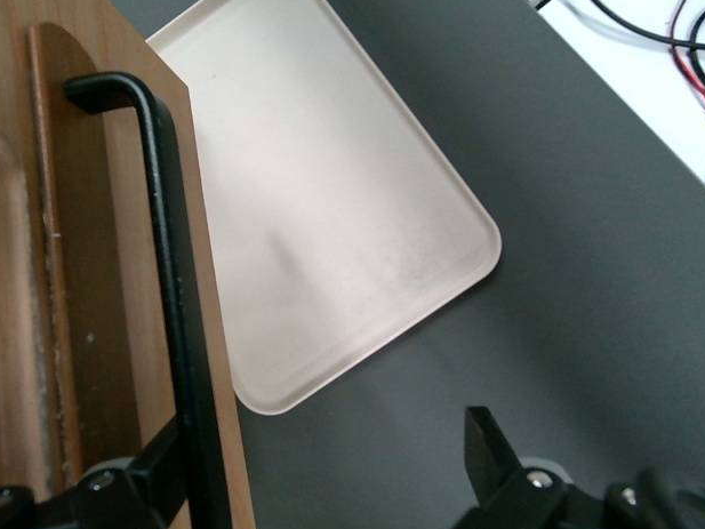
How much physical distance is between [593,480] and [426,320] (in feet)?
0.60

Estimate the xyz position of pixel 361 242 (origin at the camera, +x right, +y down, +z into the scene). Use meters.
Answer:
(0.008, -0.019, 0.395)

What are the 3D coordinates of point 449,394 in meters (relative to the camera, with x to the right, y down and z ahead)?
(0.082, 0.111, 0.372)

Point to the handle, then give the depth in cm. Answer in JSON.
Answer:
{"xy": [171, 286], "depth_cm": 12.8}

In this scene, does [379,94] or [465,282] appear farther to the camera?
[379,94]

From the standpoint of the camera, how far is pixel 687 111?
378 mm

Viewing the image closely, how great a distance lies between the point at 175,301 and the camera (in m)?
0.13

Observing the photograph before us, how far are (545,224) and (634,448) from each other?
195mm

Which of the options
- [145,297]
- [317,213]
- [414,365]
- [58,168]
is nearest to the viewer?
[58,168]

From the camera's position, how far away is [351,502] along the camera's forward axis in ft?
1.23

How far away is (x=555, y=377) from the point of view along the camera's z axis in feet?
1.19

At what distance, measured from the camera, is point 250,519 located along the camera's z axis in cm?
19.4

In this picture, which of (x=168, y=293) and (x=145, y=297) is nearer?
(x=168, y=293)

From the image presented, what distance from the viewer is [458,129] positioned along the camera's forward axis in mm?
395

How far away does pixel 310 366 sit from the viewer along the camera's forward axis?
1.279ft

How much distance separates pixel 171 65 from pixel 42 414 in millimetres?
413

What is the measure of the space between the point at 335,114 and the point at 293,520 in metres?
0.36

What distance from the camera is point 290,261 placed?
1.319 ft
